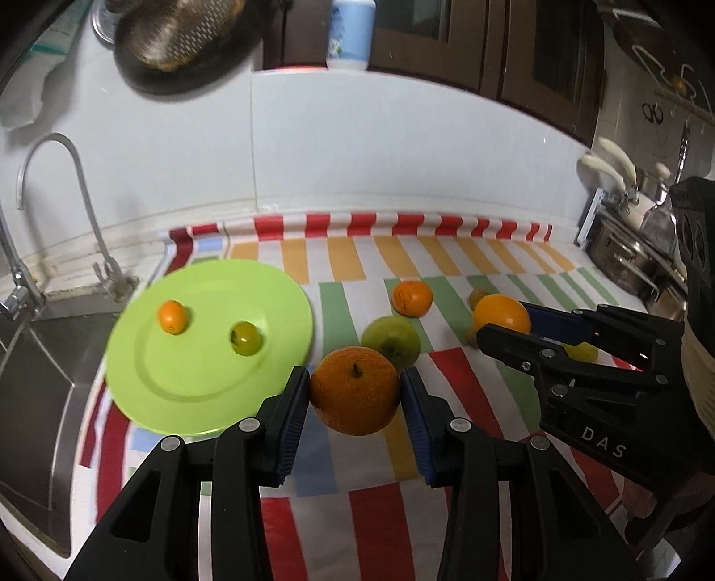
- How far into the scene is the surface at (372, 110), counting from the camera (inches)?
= 12.0
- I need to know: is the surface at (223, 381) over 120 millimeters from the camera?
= yep
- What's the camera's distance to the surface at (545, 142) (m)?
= 0.356
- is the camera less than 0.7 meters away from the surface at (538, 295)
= yep
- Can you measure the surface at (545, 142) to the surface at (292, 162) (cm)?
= 45.7
